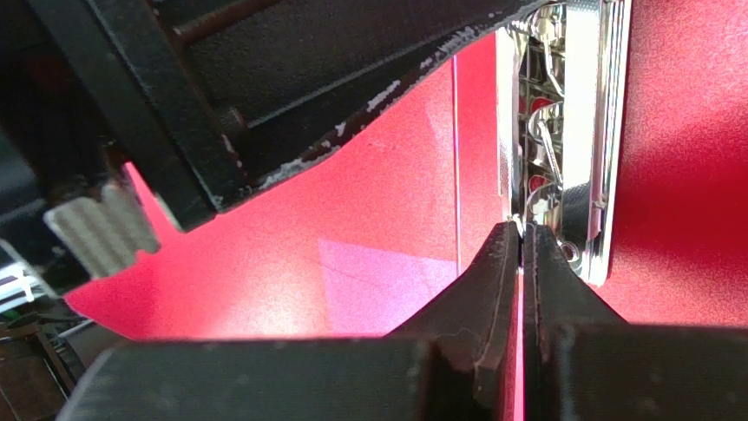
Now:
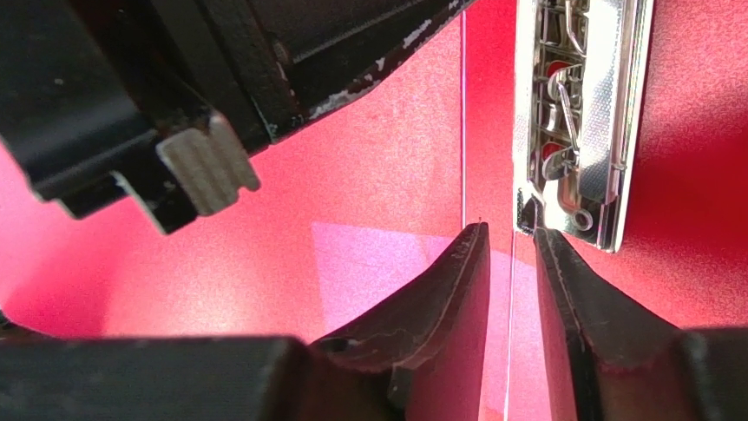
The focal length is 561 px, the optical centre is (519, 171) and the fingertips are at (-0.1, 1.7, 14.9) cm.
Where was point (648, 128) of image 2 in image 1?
[630, 162]
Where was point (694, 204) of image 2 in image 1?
[683, 226]
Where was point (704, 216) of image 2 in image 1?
[694, 237]
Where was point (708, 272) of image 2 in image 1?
[701, 288]
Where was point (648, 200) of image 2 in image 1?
[636, 224]
